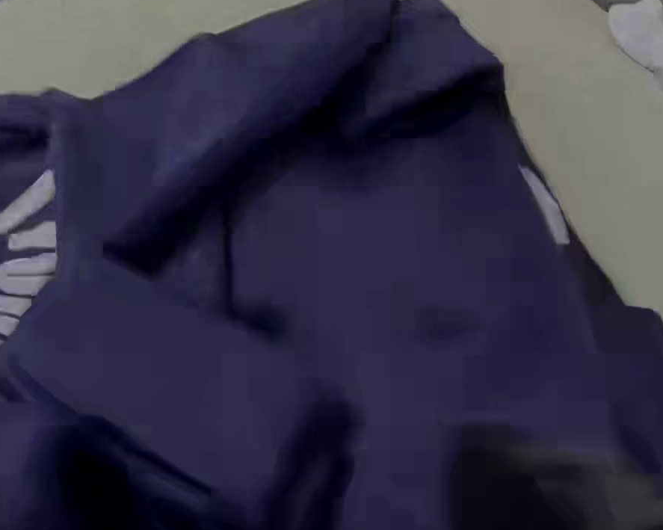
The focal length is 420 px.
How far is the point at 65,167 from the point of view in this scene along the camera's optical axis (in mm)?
178

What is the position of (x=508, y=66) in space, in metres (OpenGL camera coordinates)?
(0.126, 0.130, -0.257)

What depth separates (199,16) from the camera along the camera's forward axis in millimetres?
293

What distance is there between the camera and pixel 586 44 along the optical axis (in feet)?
0.940

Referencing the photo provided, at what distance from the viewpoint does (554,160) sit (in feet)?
0.690

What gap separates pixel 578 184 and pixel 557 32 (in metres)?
0.184

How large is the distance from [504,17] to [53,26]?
1.375 feet

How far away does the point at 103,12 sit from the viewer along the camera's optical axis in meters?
0.315

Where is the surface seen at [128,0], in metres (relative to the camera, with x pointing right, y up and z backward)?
(-0.187, 0.259, -0.325)

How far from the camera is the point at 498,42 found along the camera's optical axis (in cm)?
27.4

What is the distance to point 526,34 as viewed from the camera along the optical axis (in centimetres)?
28.6

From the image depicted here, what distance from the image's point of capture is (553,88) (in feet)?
0.809

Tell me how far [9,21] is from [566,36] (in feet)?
1.905

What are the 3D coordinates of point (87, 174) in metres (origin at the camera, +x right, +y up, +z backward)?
(-0.115, 0.043, -0.177)

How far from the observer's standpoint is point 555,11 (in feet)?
1.040
